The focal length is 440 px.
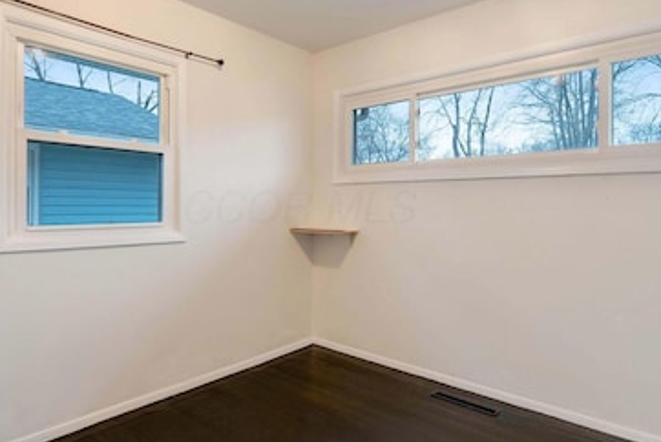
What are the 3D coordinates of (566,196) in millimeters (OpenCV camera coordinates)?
(1279, -142, 2533)

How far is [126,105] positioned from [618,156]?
268 cm

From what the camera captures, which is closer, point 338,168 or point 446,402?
point 446,402

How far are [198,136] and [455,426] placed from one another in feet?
7.42

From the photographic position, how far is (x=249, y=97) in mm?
3123

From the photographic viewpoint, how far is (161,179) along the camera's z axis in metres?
2.68

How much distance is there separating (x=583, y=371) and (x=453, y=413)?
72 cm

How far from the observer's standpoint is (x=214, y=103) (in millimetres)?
2893

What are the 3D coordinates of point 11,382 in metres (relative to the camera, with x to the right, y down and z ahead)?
(-1.51, 0.76, 2.02)

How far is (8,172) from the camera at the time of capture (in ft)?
6.42

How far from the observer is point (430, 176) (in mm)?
3038

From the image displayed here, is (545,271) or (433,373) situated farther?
(433,373)

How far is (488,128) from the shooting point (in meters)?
2.86

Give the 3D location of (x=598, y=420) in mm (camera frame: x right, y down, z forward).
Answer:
(1382, 1037, 2475)

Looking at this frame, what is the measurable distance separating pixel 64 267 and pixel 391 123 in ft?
7.66

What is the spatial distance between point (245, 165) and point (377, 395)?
68.8 inches

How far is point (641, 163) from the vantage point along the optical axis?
230 centimetres

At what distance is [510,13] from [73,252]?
280cm

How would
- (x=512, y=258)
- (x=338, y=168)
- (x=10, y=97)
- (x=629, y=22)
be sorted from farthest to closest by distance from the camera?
1. (x=338, y=168)
2. (x=512, y=258)
3. (x=629, y=22)
4. (x=10, y=97)

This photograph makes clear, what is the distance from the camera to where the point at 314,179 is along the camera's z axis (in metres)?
3.71

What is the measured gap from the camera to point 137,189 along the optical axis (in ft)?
8.46

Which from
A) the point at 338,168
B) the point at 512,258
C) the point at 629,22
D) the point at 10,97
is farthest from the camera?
the point at 338,168
